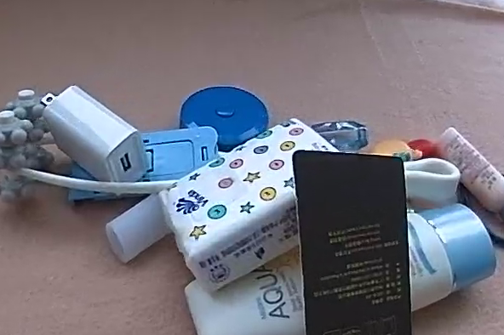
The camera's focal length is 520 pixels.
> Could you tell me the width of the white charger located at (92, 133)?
1.2 in
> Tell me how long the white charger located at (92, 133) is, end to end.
2.4 in
